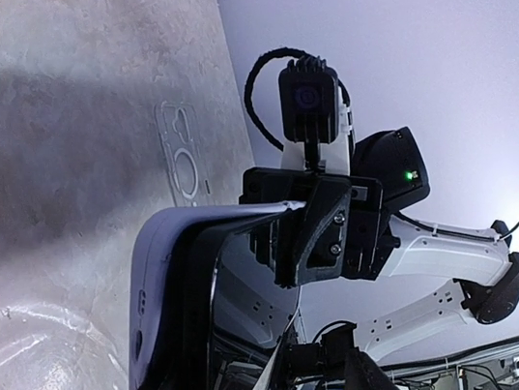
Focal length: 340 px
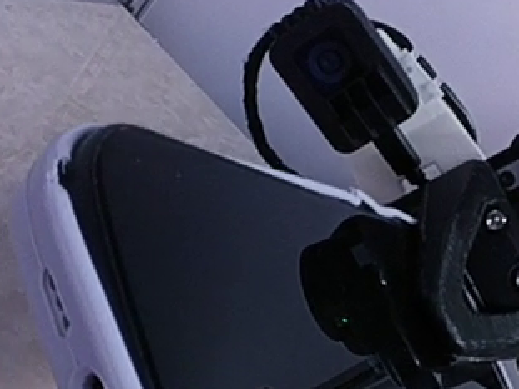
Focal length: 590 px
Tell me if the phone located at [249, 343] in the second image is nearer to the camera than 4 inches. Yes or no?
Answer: Yes
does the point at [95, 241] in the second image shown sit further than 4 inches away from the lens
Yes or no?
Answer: No
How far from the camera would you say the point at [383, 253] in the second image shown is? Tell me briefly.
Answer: Roughly 5.2 inches.
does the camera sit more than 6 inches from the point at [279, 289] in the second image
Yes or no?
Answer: No
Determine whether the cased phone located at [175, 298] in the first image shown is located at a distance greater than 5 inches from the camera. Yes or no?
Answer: No
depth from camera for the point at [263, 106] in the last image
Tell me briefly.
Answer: I'd say 27.6 inches.
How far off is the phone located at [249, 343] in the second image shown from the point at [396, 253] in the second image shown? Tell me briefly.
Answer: The distance is about 2.9 inches.
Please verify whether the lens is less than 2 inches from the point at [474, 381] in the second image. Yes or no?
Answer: No
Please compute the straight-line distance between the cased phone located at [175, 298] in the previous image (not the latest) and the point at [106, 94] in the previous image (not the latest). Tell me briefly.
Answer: About 8.4 inches.
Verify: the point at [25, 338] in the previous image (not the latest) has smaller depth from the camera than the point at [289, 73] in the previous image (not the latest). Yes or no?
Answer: Yes
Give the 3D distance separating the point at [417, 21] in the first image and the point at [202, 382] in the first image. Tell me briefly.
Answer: Looks like 29.4 inches.
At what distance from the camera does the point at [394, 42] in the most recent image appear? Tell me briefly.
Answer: About 8.3 inches.
